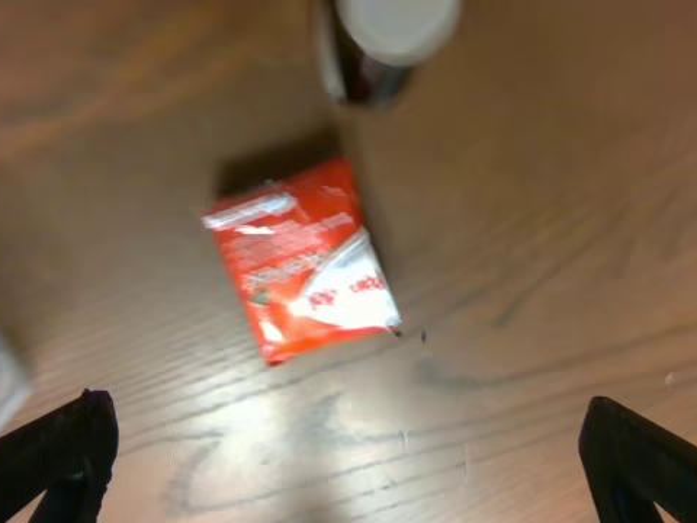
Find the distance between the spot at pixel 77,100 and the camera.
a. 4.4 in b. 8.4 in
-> b
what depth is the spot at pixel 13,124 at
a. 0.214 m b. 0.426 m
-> a
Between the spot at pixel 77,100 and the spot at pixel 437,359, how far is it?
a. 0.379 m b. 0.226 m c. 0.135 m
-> b
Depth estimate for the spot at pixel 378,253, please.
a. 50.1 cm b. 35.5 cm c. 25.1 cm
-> c
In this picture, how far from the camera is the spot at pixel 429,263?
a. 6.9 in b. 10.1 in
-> b
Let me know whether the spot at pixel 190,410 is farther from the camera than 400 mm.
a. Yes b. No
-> b
